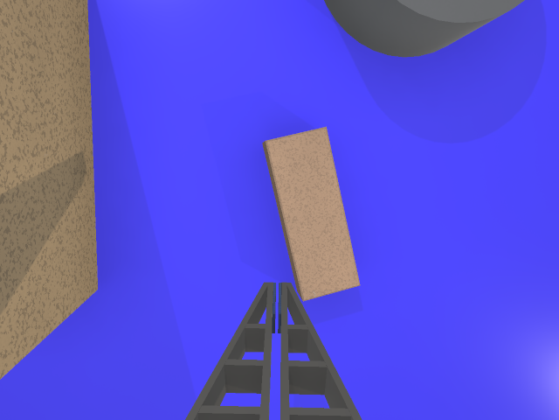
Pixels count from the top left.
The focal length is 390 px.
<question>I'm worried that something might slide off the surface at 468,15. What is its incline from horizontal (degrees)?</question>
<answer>0</answer>
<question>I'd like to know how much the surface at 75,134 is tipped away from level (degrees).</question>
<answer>90</answer>
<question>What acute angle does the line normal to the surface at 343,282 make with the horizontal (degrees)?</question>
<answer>90</answer>
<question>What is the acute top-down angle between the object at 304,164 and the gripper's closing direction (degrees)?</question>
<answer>76</answer>
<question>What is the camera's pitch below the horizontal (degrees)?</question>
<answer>80</answer>
